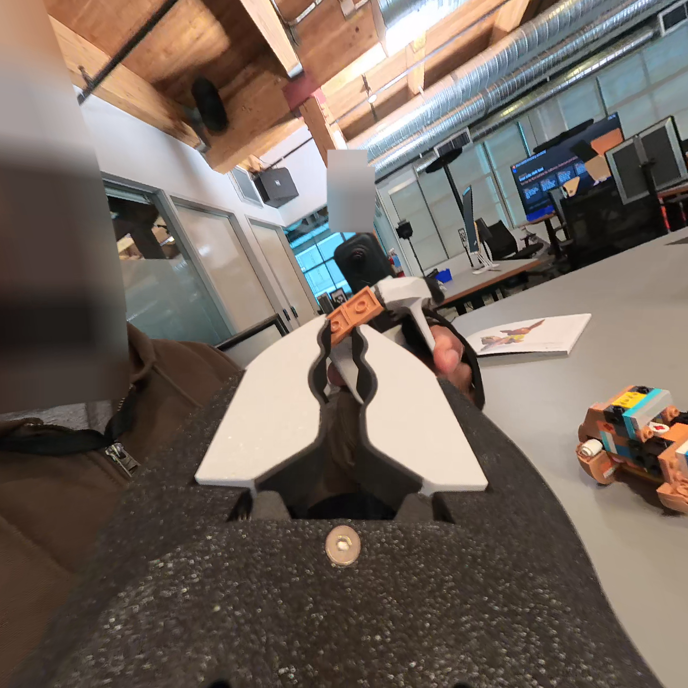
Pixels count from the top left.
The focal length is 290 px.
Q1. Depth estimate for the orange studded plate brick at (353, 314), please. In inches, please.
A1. From where the picture was taken, the orange studded plate brick at (353, 314) is about 5.6 inches away.

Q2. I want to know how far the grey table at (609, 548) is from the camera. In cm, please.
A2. The grey table at (609, 548) is at a depth of 15.7 centimetres.

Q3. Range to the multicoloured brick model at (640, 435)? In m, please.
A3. Along the camera's viewing axis, the multicoloured brick model at (640, 435) is 0.163 metres out.

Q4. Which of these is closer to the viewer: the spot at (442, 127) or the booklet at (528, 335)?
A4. Between the spot at (442, 127) and the booklet at (528, 335), the one more in the foreground is the booklet at (528, 335).

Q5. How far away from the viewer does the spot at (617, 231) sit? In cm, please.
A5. The distance from the camera to the spot at (617, 231) is 199.7 centimetres.

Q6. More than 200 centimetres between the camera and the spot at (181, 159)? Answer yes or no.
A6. Yes

